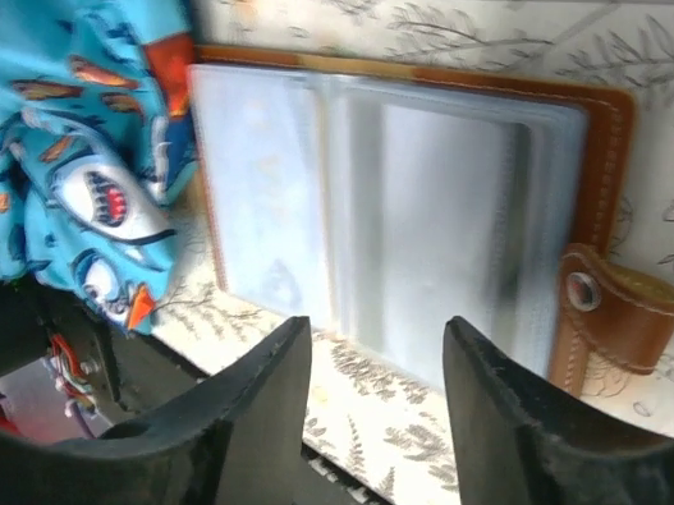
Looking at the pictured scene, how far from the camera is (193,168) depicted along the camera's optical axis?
23.6 cm

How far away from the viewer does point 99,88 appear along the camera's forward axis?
22.1 cm

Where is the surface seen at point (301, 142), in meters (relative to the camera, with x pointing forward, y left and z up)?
(0.178, 0.011, 0.035)

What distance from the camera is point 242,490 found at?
7.3 centimetres

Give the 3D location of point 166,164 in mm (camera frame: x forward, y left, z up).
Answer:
(222, 66, 34)

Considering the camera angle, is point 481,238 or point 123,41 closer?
point 481,238

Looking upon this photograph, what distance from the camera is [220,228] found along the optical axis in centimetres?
22.5

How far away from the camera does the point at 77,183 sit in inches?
8.98

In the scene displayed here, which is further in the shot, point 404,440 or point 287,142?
point 404,440

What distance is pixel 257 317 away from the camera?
254 mm

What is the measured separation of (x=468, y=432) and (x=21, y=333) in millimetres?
409

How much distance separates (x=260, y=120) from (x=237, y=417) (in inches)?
4.97

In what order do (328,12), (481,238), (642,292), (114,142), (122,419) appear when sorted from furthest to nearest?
(122,419), (114,142), (328,12), (481,238), (642,292)

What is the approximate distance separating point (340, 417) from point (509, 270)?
0.127m

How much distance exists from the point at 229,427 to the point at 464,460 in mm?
49

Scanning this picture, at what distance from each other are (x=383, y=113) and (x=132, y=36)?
98mm

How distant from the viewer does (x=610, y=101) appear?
11.8cm

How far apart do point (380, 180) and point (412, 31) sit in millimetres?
42

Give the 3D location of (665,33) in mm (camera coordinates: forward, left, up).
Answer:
(108, -67, 45)

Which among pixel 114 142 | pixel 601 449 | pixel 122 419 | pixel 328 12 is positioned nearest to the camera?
pixel 601 449

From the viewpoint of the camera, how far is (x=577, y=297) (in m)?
0.130

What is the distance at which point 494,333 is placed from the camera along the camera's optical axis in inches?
6.00

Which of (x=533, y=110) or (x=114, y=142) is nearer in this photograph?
(x=533, y=110)
